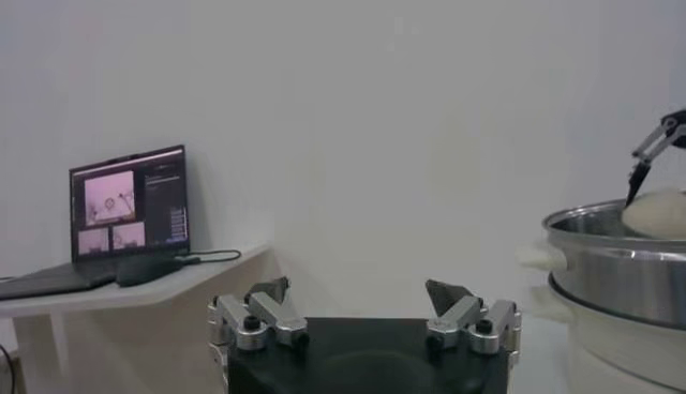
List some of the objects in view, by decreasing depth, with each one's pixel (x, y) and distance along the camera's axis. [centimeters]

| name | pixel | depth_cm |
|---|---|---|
| black laptop | [133, 207] | 88.8 |
| black computer mouse | [130, 272] | 57.1 |
| silver steamer pot | [612, 269] | 31.7 |

